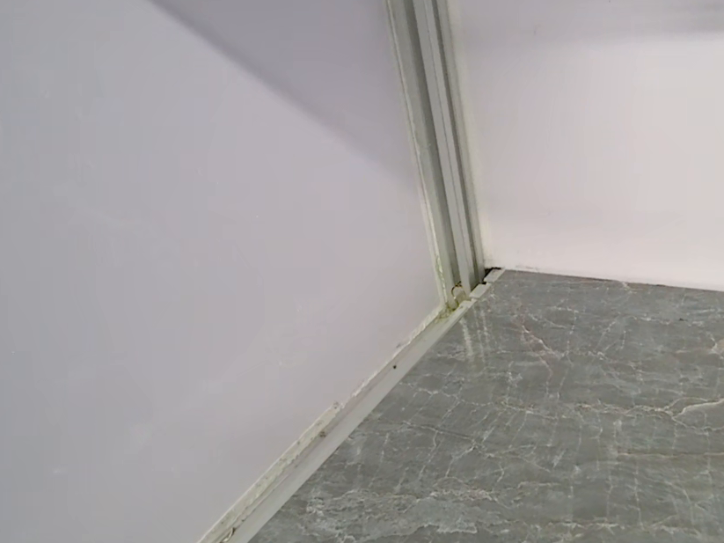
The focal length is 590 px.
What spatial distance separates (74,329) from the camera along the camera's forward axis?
330mm

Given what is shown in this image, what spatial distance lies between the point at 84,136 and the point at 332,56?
173mm

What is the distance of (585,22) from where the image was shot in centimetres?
42.5

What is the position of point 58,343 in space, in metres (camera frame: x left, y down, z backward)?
(0.134, 0.035, -0.324)

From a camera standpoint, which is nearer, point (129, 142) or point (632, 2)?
point (129, 142)

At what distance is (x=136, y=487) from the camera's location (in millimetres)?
351

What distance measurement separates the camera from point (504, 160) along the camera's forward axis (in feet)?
1.650

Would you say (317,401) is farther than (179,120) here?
Yes

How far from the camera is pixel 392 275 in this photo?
0.503 m

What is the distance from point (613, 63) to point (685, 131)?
0.069 metres

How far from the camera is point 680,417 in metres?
0.297

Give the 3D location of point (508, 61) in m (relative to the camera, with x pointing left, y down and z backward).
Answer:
(-0.116, -0.150, -0.470)

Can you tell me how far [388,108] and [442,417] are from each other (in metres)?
0.237

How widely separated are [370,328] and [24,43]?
0.851 ft

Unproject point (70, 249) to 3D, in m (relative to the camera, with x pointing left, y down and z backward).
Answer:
(0.128, -0.006, -0.328)

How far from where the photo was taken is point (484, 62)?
48.4cm

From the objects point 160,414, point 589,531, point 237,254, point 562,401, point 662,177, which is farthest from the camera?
point 662,177

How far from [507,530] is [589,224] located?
0.285 meters

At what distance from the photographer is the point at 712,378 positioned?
1.037 feet

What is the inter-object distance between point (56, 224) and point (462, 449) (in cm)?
21.8

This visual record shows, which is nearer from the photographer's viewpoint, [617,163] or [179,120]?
[179,120]

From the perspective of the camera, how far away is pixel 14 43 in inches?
12.30

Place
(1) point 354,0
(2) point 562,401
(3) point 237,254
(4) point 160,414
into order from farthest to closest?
(1) point 354,0, (3) point 237,254, (4) point 160,414, (2) point 562,401
